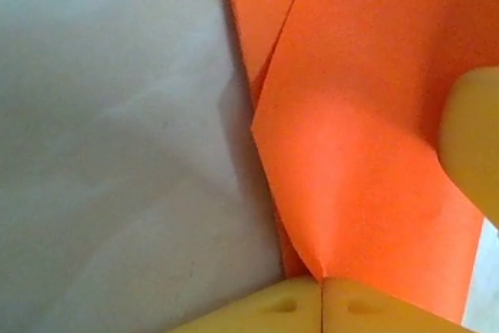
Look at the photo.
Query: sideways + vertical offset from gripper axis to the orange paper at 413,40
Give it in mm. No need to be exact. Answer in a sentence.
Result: You'd go 13mm to the right and 43mm up.
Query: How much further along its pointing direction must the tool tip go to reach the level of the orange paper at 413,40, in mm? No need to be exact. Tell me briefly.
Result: 10mm more.
